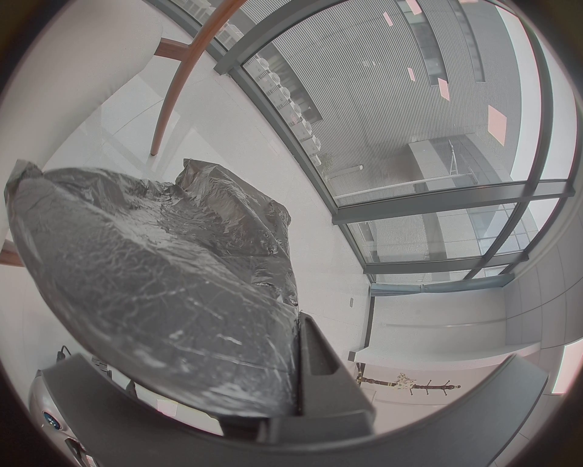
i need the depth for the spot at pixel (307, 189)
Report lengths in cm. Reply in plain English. 106.2 cm.
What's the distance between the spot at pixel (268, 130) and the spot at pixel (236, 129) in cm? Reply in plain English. roughly 23.7 cm
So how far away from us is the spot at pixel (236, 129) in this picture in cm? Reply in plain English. Close to 60.5 cm.
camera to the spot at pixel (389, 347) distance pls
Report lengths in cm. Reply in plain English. I'd estimate 232.8 cm.
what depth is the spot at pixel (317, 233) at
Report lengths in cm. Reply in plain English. I'd estimate 114.7 cm.
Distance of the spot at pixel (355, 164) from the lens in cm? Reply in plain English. It's about 106.0 cm away.
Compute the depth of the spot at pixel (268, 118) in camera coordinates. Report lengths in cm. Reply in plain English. About 75.7 cm.
